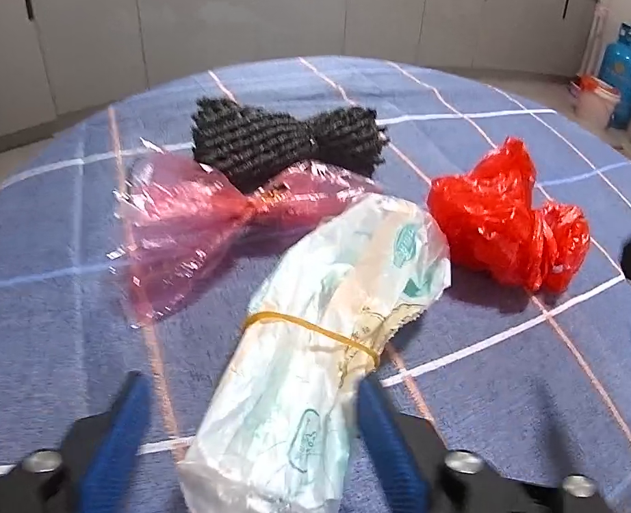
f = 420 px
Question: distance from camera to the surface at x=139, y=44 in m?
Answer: 1.328 meters.

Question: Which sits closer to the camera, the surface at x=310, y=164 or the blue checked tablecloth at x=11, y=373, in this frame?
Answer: The blue checked tablecloth at x=11, y=373.

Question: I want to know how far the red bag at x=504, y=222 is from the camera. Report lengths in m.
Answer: 0.176 meters.

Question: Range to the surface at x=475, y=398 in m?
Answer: 0.156 meters.

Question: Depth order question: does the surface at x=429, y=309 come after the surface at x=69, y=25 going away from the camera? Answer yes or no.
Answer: No.

